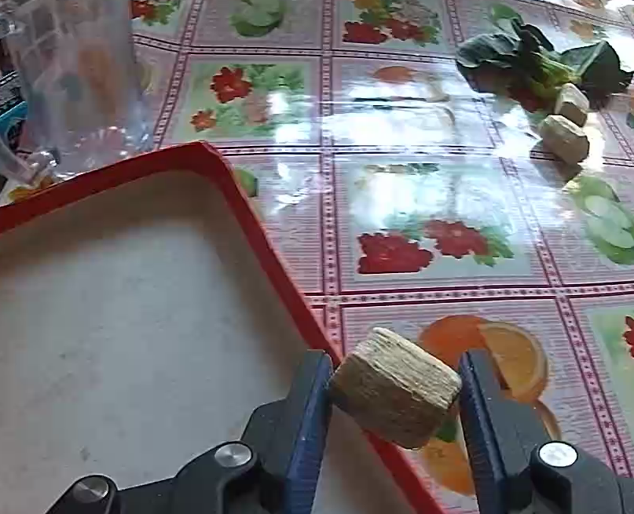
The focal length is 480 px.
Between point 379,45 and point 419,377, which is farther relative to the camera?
point 379,45

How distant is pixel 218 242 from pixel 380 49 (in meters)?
0.25

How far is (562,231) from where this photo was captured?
274 mm

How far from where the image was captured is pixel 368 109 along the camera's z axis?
0.35 m

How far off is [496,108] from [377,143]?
0.12 metres

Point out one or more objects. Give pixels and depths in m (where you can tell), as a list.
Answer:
- red tray (116,340): 0.224 m
- clear plastic jug (64,55)
- beige sugarcane chunk (396,388): 0.106 m

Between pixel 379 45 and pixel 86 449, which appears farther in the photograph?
pixel 379 45

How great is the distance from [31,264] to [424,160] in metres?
0.26

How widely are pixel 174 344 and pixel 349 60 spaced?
28.2 centimetres

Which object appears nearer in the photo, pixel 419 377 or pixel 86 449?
pixel 419 377

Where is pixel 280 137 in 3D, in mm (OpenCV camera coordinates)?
(-27, -83, 332)

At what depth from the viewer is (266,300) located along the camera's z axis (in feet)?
0.77

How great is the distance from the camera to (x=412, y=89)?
1.224ft

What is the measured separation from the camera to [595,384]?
0.21 m

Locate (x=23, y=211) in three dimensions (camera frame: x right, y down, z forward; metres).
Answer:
(-0.178, -0.025, 0.251)

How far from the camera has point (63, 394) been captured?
0.666 ft

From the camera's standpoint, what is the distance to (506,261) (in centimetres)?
25.7

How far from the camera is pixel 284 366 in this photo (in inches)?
8.51
